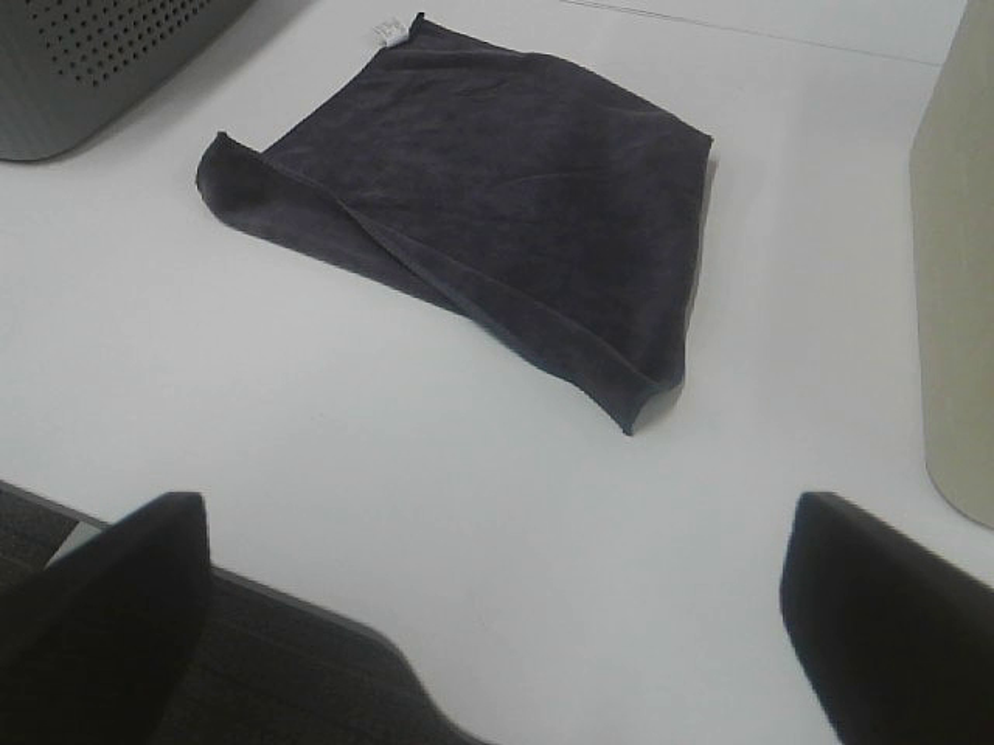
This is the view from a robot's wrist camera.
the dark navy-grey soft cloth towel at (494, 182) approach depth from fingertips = 43.6 cm
